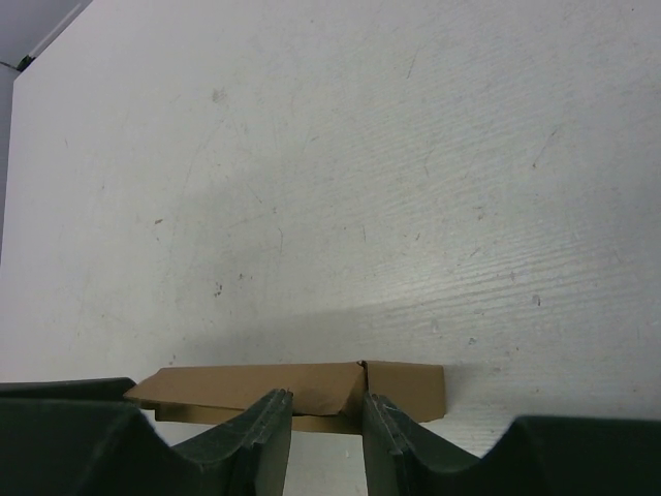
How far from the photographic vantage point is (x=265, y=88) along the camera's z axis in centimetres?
31.6

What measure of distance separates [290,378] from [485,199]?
0.132m

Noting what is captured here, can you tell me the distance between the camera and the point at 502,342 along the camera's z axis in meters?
0.196

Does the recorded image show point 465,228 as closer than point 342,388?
No

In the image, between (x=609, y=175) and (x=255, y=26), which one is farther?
(x=255, y=26)

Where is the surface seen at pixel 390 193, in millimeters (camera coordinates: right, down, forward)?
(37, -31, 241)

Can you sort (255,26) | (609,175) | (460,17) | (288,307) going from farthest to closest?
(255,26) > (288,307) > (460,17) > (609,175)

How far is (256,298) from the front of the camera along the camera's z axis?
291 mm

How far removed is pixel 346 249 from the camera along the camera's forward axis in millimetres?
253

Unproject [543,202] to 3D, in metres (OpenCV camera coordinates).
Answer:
(0.103, -0.021, 0.194)

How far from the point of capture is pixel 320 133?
10.94 inches

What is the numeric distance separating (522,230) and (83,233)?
453 mm

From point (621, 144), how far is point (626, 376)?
0.330 ft

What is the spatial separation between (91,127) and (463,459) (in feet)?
1.782

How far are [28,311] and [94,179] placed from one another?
8.06 inches

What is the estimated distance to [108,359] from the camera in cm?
39.0

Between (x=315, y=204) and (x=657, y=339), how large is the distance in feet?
0.626

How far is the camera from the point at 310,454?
248mm

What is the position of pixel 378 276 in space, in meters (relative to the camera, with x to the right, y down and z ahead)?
(0.029, 0.017, 0.238)

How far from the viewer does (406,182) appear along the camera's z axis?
0.776 ft

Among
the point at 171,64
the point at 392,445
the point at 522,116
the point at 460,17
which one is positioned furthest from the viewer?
the point at 171,64

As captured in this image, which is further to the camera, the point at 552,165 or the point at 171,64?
the point at 171,64

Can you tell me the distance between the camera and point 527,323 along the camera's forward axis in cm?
19.1
